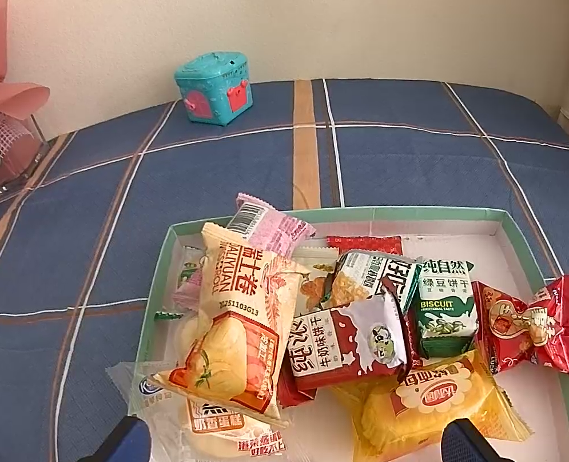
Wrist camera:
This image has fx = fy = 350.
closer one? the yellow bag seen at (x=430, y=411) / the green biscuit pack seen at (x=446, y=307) The yellow bag
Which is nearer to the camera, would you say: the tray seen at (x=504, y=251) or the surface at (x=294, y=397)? The surface at (x=294, y=397)
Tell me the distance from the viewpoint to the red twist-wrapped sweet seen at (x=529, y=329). ~17.3 cm
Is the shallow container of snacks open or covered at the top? Open at the top
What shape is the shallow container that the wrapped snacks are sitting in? It is rectangular.
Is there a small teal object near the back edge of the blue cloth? Yes, a small teal object sits near the back edge of the cloth.
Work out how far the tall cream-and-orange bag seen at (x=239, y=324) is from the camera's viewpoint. ~15.0 cm
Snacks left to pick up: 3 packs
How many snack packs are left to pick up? There are 3 packs left to pick up.
